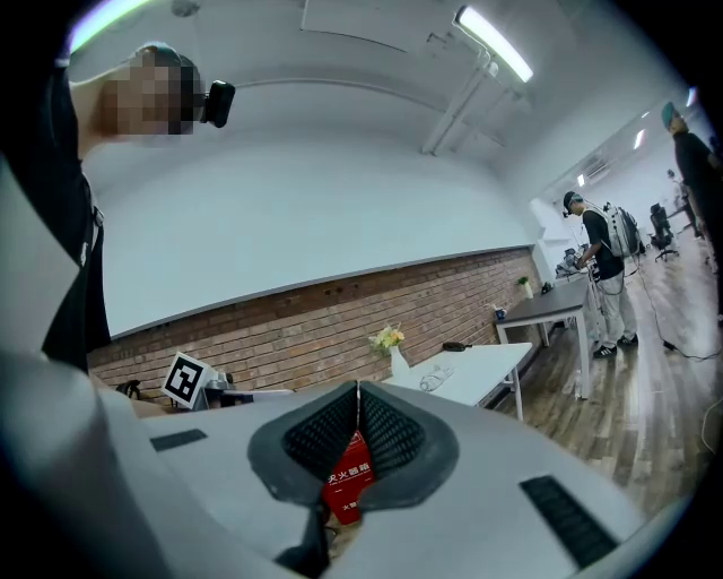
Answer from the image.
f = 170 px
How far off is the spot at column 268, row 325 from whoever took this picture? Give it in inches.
about 35.1 in
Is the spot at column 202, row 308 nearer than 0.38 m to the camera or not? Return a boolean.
false
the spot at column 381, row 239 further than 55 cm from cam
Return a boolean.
true
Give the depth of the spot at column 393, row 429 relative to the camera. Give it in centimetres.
about 7.2 cm
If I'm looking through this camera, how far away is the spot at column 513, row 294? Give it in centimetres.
about 157.5 cm
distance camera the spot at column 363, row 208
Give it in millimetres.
about 1109 mm
